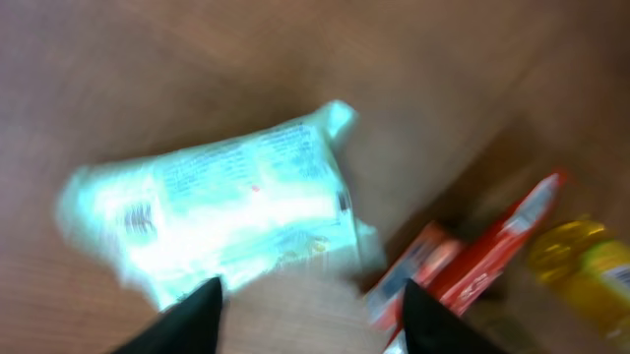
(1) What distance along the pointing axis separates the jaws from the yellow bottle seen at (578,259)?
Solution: 4.1 in from the fingertips.
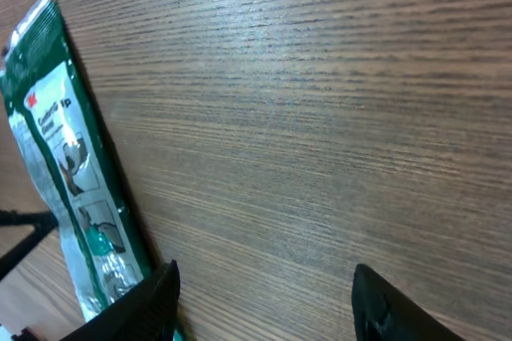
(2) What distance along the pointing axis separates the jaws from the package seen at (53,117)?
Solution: 6.3 in from the fingertips.
